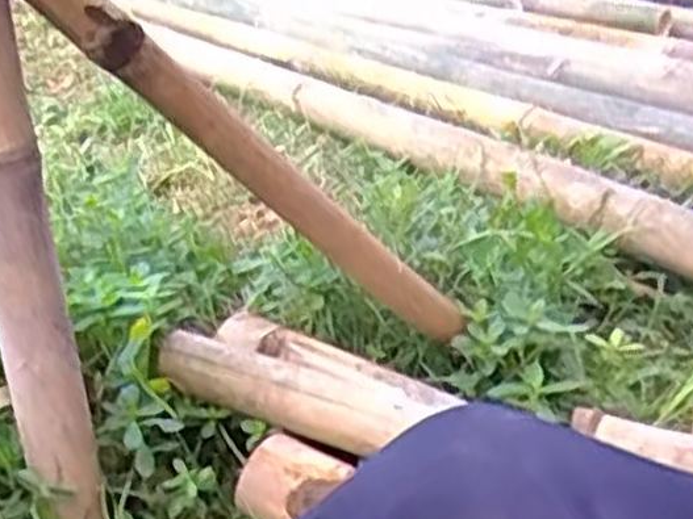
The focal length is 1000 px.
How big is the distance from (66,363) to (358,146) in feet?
2.311

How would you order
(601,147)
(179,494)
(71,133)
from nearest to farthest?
1. (179,494)
2. (601,147)
3. (71,133)

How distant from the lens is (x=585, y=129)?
136.0 centimetres

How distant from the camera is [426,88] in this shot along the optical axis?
1487 mm

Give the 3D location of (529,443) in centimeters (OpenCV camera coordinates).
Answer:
(8.7, 8.8, 48.4)

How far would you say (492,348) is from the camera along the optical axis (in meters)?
0.916

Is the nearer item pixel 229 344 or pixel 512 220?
pixel 229 344

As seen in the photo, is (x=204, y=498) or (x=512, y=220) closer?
(x=204, y=498)

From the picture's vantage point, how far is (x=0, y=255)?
2.309 feet

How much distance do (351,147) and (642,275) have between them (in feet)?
1.468

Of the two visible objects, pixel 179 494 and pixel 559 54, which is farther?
pixel 559 54

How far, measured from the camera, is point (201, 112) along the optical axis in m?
0.723

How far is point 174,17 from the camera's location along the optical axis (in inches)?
72.02

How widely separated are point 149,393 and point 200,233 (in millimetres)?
364

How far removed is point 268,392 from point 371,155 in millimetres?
568

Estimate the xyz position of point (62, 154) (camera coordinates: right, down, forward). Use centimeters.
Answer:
(-38.8, -14.4, 134.1)

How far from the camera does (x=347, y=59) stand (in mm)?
1612

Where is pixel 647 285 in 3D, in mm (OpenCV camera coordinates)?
(327, 29, 1112)

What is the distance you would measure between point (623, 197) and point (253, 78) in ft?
2.156

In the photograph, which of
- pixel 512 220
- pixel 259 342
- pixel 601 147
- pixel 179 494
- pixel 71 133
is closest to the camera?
pixel 179 494

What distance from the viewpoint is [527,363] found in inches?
36.52

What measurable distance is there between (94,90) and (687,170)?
949mm

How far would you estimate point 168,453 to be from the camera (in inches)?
33.41
